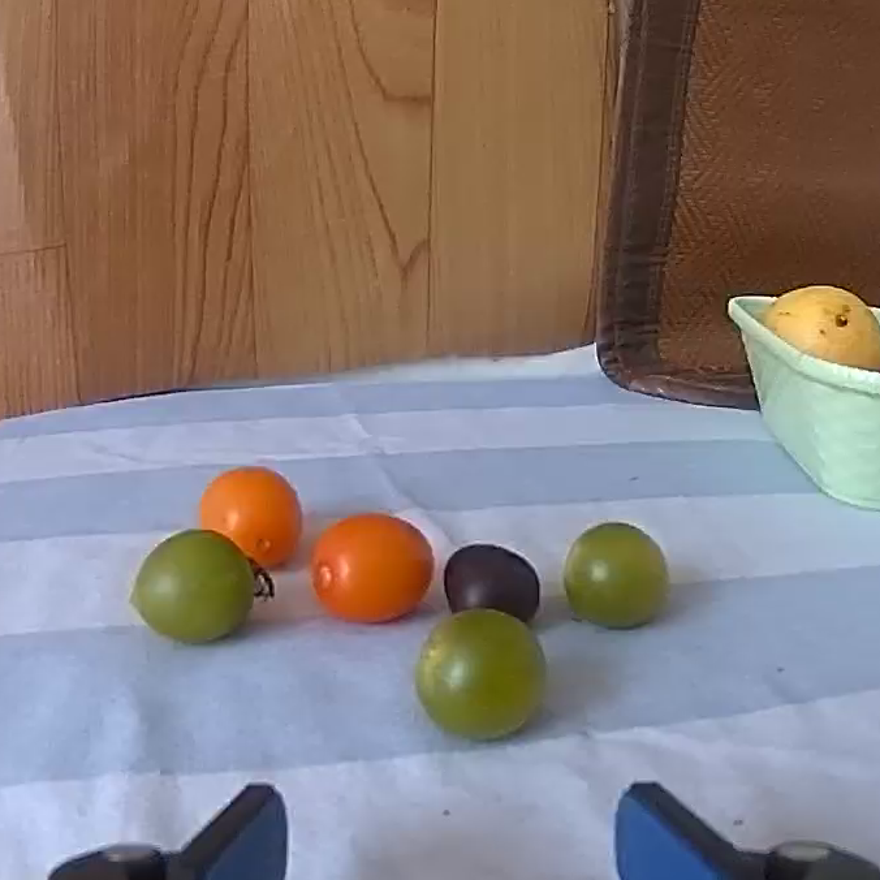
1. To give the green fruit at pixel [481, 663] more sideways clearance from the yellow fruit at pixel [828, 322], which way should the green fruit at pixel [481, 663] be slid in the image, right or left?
Left
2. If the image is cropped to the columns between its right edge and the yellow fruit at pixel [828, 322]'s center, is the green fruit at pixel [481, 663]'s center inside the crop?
No
